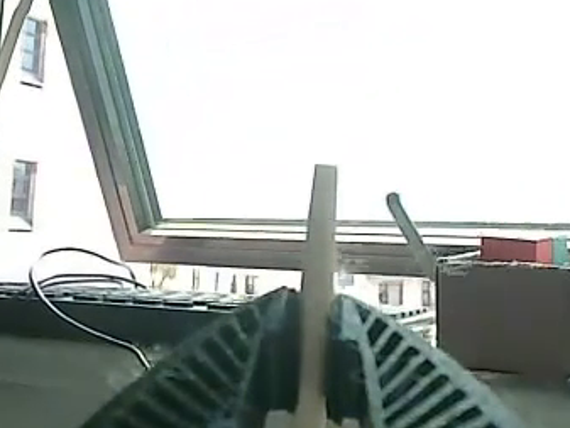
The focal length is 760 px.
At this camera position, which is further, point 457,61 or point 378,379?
point 457,61

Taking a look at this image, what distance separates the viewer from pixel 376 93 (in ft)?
2.387

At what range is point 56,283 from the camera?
0.485m

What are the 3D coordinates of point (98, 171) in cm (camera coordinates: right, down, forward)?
(-20.5, -4.8, 87.1)

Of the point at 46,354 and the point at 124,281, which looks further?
the point at 124,281

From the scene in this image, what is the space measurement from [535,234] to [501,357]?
388 millimetres

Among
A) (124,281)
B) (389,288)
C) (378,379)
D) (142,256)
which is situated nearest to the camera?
(378,379)

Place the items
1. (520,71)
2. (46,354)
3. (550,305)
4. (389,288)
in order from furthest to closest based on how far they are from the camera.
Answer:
1. (389,288)
2. (520,71)
3. (46,354)
4. (550,305)

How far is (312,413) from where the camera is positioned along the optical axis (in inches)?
5.19

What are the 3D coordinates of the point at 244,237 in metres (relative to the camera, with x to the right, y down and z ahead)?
(-0.043, 0.025, 0.832)

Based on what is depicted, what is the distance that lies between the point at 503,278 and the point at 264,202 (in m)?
0.518

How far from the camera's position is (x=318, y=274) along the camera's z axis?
0.137m

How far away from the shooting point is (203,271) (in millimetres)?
866

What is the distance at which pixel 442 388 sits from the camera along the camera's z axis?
103 mm

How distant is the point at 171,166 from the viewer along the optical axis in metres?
0.876

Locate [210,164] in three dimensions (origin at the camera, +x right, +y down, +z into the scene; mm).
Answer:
(-82, -54, 850)

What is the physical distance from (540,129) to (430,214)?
14.3 centimetres

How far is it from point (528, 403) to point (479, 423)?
0.254m

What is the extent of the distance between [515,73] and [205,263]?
39.8 centimetres

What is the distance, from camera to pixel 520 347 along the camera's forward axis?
0.338 metres

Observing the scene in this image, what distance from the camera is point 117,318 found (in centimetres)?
43.9

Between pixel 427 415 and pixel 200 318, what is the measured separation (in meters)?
0.326

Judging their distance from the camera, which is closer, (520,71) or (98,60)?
(520,71)
